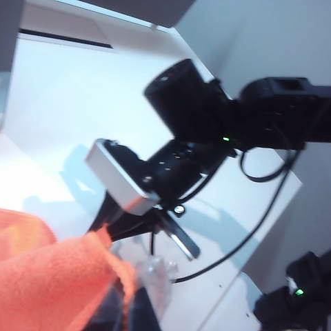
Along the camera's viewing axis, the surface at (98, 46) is 28.8in out.
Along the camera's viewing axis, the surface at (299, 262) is 19.4in out.
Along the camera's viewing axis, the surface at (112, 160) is 10.1in out.
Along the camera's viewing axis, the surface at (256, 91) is 12.2in out.
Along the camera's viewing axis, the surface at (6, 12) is 12.2in out.
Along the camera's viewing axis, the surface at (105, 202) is 13.2in out.
